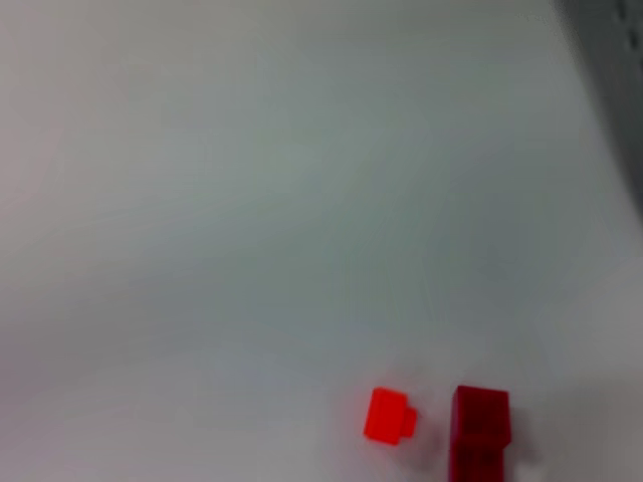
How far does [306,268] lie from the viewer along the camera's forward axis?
0.701 ft

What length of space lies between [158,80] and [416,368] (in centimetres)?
14.3

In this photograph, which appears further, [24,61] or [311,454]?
[24,61]

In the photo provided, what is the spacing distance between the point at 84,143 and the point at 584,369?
0.634 ft

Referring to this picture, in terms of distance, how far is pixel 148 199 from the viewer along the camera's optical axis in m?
0.221

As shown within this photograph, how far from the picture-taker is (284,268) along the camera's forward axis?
21.4 centimetres

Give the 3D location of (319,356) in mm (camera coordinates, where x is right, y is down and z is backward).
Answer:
(-3, 38, -205)

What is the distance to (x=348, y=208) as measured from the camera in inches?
8.64

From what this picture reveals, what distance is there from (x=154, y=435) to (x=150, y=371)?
2.1 cm

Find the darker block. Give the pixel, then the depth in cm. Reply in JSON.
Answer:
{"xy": [481, 423], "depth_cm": 18.9}

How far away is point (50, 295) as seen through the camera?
0.212 m

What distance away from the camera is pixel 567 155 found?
0.224 m

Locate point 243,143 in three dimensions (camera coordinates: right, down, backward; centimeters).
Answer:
(-3.1, -3.7, -22.6)

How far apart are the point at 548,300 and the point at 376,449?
0.253 ft

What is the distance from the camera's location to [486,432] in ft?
0.617

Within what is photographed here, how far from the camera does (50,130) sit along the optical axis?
22.9cm
